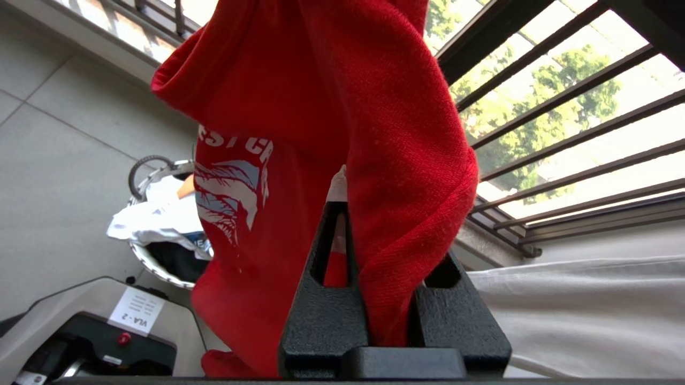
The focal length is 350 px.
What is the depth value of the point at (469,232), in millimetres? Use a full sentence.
The camera sees the point at (469,232) at a depth of 1291 millimetres.
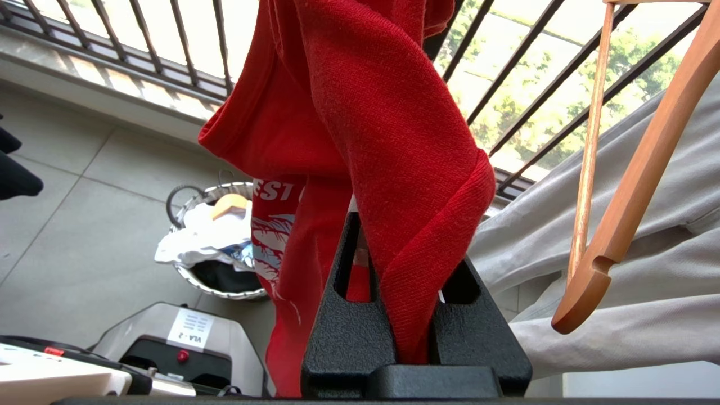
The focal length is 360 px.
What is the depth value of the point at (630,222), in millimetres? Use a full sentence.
The camera sees the point at (630,222) at a depth of 218 millimetres.
